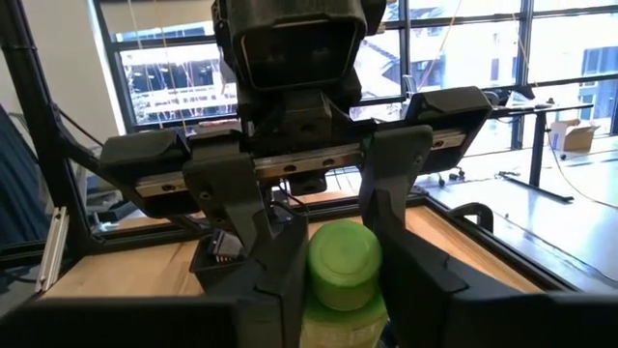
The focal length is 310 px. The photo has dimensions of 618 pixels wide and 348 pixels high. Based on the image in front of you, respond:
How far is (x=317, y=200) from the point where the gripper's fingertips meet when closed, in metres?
0.664

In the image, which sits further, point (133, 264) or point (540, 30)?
point (540, 30)

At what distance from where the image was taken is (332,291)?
0.282ft

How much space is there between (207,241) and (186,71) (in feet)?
10.881

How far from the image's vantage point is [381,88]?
3.635 m

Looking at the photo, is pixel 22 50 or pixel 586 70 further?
pixel 586 70

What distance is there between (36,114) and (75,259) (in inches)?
10.82

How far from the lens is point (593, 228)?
211.0 centimetres

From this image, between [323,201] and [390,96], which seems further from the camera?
[390,96]

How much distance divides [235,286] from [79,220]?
698 millimetres

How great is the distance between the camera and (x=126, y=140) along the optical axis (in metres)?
0.139

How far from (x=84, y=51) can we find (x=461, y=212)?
139.55 inches

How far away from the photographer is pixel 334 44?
0.428 ft

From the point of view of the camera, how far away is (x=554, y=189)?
2.741 meters

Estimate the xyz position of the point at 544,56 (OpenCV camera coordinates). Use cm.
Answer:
(266.3, -136.4, 361.0)

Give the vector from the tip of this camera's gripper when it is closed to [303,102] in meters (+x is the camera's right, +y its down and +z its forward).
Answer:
(-0.016, -0.052, 0.037)

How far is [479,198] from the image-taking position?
9.133ft

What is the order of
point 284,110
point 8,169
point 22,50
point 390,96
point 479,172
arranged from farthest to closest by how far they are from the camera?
point 390,96
point 479,172
point 8,169
point 22,50
point 284,110

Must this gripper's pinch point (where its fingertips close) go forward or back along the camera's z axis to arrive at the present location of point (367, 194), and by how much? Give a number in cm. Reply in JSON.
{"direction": "forward", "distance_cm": 4.1}

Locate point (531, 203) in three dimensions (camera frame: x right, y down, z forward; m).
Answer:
(1.803, 0.246, 2.590)

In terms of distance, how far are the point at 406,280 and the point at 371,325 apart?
2.3 centimetres

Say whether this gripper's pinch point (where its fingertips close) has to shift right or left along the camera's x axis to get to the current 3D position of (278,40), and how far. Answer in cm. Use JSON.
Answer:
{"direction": "left", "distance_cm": 2.5}

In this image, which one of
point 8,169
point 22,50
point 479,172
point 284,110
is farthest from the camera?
point 479,172

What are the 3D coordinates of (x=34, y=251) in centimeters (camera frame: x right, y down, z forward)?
(-56.0, 15.5, 61.8)

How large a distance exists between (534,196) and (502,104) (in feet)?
2.916

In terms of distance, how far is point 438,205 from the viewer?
2.173 ft

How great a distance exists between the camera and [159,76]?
3343mm
